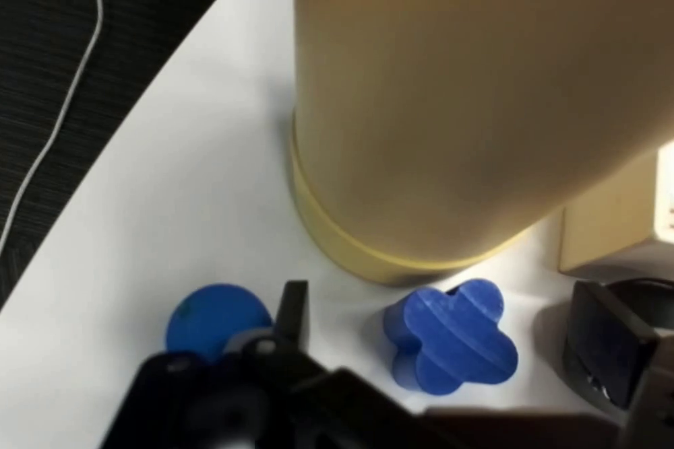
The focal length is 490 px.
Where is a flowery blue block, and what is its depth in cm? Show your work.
Location: (455, 340)
Opposite edges: (439, 290), (459, 386)
Span in pixels = sqrt((459 - 439)**2 + (386 - 290)**2) = 98 px
True span ~ 3.3 cm
Distance = focal length * true span / span in pixels = 490 * 3.3 / 98 = 16.5 cm
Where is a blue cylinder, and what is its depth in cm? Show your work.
Location: (213, 319)
Opposite edges: (165, 349), (255, 295)
Span in pixels = sqrt((255 - 165)**2 + (349 - 295)**2) = 105 px
True span ~ 2.8 cm
Distance = focal length * true span / span in pixels = 490 * 2.8 / 105 = 13.1 cm
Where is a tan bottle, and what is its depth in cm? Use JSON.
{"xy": [449, 148], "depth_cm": 8.8}
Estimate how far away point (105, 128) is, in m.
0.986
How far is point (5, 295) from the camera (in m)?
0.900
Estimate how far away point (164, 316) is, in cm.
19.9
